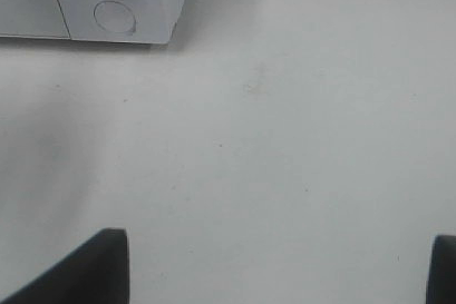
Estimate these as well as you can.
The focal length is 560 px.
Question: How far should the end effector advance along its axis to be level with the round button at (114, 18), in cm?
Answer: I'd say 40.6 centimeters.

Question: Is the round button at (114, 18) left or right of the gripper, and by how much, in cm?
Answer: My estimate is 14.5 centimeters left.

